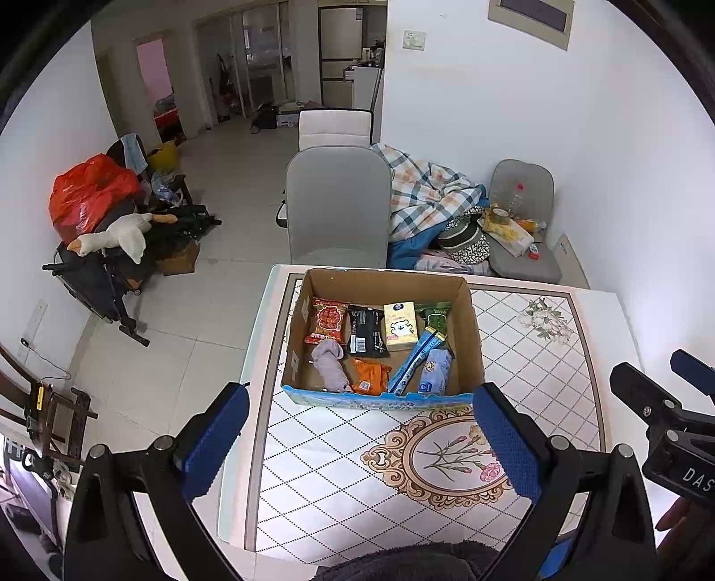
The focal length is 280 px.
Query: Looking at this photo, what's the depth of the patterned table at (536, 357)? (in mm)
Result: 540
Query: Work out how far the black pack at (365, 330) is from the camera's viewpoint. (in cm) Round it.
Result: 55
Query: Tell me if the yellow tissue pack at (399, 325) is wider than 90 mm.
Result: no
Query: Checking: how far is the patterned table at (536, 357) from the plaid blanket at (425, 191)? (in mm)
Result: 834
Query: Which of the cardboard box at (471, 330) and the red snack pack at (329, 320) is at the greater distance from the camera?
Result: red snack pack
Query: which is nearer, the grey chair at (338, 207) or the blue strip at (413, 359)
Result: blue strip
